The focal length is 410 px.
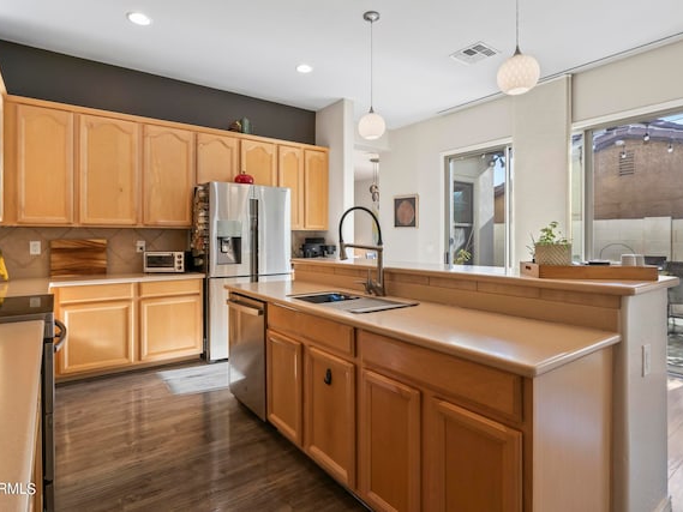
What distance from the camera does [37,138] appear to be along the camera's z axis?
3.46 m

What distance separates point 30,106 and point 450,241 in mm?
4921

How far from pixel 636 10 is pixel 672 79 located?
3.07ft

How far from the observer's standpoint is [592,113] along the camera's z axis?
4.23 metres

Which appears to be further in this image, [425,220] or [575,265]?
[425,220]

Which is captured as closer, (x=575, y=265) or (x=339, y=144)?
(x=575, y=265)

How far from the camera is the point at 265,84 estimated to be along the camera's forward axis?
4.60 metres

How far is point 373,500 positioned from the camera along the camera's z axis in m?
1.75

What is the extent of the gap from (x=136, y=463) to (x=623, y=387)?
2378 mm

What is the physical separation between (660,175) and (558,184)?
85 centimetres

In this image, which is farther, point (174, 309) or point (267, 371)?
point (174, 309)

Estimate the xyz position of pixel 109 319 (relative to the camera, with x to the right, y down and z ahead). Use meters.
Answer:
(-2.03, 0.56, 3.60)

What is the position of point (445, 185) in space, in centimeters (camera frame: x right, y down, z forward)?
(146, -99, 584)

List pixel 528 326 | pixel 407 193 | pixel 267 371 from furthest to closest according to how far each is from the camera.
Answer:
1. pixel 407 193
2. pixel 267 371
3. pixel 528 326

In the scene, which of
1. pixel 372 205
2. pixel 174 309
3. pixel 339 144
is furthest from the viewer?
pixel 372 205

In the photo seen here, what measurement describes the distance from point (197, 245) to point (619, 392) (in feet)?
12.0

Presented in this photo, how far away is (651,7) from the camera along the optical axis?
3131 mm

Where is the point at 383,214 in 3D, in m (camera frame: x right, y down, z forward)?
(0.68, -0.68, 6.74)

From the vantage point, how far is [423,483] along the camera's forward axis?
1527mm

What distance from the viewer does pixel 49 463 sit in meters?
1.79

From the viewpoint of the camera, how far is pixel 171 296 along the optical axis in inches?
155

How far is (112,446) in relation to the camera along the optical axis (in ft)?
8.05

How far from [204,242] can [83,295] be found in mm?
1140
